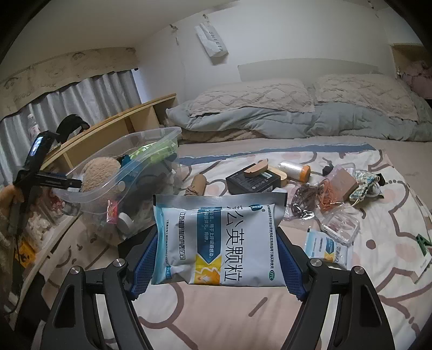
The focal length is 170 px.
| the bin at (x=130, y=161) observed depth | 30 cm |
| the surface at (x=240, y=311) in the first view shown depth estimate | 19 cm |
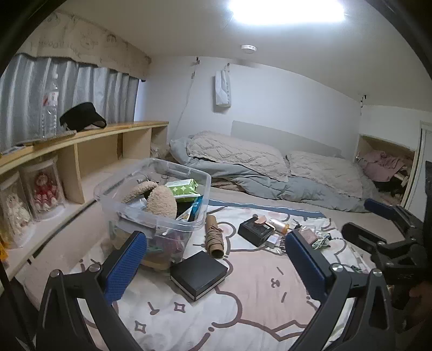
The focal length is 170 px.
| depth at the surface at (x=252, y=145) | 113 cm |
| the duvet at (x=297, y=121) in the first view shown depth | 65 cm |
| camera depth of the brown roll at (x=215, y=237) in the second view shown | 51 cm |
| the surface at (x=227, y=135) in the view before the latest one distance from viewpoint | 83 cm |
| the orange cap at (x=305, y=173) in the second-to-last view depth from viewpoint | 37 cm |
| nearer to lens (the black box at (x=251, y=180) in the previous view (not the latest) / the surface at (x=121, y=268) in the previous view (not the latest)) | the surface at (x=121, y=268) in the previous view (not the latest) |
